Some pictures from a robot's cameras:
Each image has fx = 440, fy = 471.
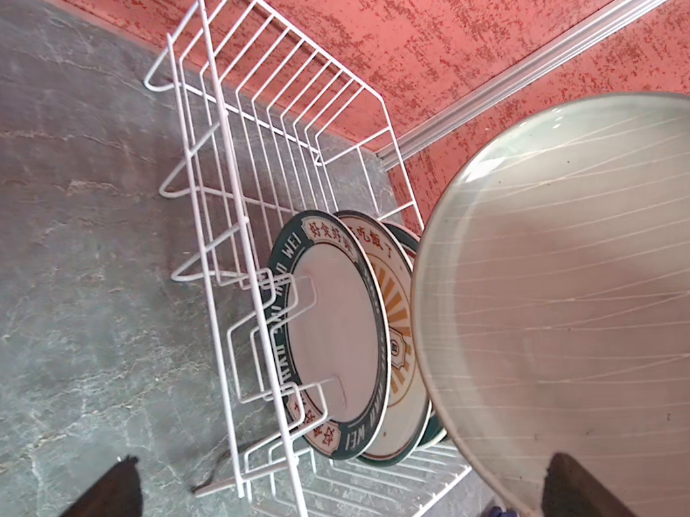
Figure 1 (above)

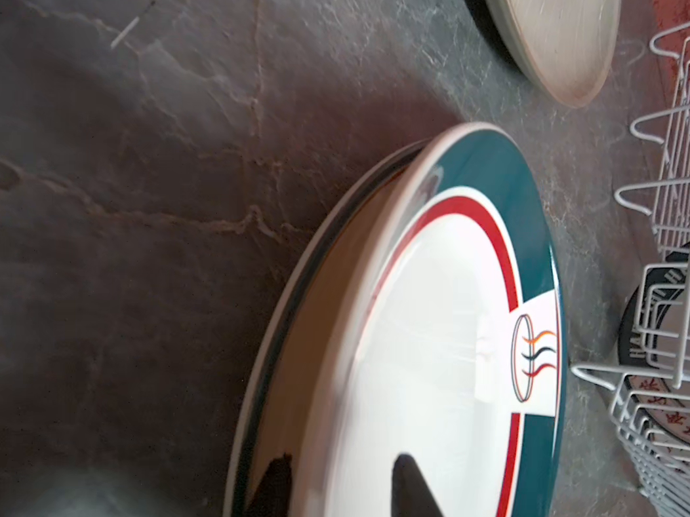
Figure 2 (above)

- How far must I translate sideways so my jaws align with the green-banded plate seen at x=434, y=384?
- Roughly 0.034 meters right for the green-banded plate seen at x=434, y=384.
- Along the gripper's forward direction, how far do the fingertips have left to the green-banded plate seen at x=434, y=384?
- 0.063 meters.
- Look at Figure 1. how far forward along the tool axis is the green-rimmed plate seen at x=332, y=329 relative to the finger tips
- 0.219 meters.
